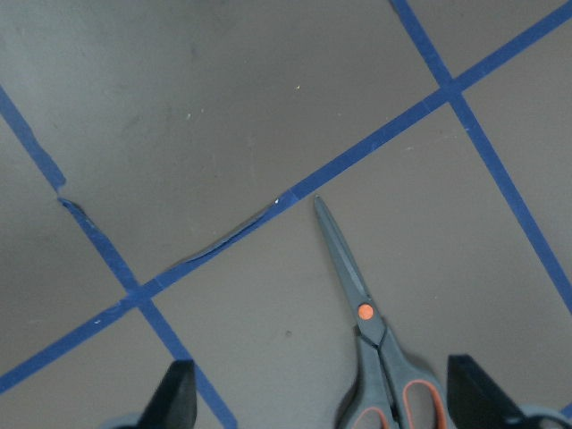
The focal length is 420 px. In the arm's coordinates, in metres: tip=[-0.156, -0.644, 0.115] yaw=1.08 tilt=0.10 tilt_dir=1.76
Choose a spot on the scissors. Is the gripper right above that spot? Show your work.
Scissors: at (386, 374)
Going straight down, the gripper lands at: (294, 298)
Offset right in the image ~ 0.059 m
Offset up in the image ~ -0.050 m
Image right, in the arm's axes = (cos(yaw), sin(yaw)) = (cos(1.08), sin(1.08)) = (0.471, 0.882)
Image up, in the arm's axes = (-sin(yaw), cos(yaw)) = (-0.882, 0.471)
Move = offset right * image right + offset up * image up = 0.059 * (0.471, 0.882) + (-0.050) * (-0.882, 0.471) = (0.072, 0.028) m
Goal = tip + move = (-0.156, -0.644) + (0.072, 0.028) = (-0.084, -0.616) m
Length of the move = sqrt(0.072**2 + 0.028**2) = 0.077 m
Lined up (within 0.02 m)? 0.077 >= 0.02, so no
